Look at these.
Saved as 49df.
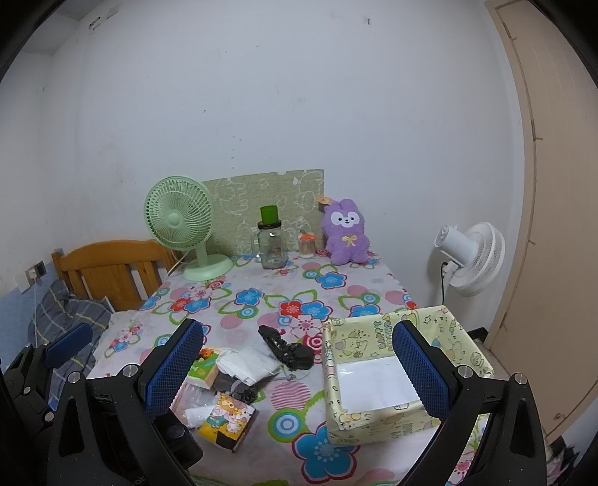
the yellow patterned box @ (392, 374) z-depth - 300 mm
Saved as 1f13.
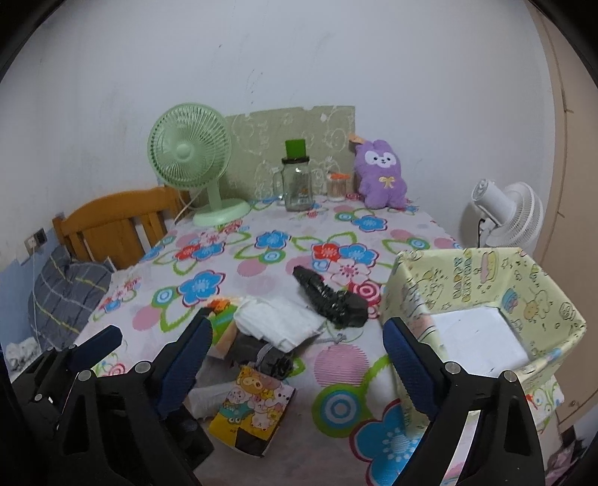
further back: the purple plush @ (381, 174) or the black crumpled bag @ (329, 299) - The purple plush
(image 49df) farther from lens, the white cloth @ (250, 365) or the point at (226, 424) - The white cloth @ (250, 365)
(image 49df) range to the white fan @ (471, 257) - 644 mm
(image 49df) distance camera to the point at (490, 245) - 564 mm
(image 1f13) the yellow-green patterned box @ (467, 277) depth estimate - 210 mm
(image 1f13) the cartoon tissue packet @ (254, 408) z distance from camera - 157 mm
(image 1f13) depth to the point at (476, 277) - 209 mm
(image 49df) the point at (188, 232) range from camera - 575 mm
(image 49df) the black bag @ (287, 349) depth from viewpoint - 344 mm
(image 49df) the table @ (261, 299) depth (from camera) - 552 mm
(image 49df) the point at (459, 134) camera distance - 660 mm
